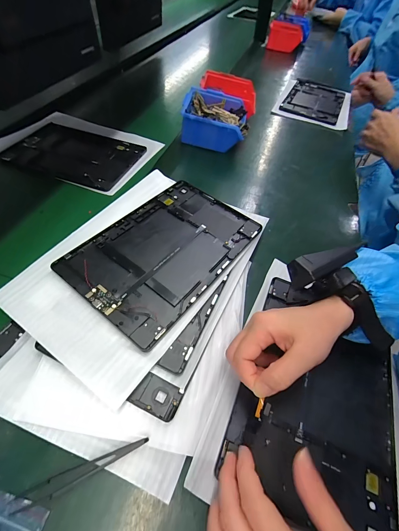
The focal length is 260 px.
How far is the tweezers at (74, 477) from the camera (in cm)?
22.0
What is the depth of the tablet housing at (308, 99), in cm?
73.1
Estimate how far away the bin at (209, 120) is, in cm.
58.1
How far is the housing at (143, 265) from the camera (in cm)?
35.2
